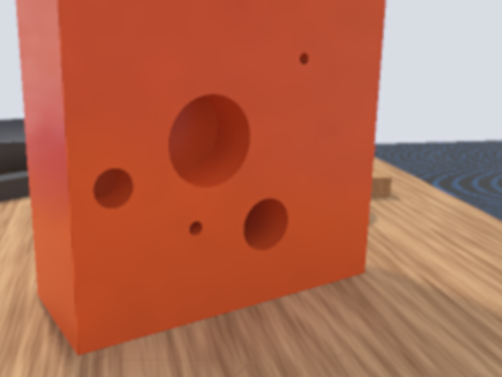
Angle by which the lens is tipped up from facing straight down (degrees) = 74
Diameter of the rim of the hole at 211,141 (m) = 0.04
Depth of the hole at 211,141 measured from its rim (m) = 0.03
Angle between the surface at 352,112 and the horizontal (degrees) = 90
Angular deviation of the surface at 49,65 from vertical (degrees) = 0
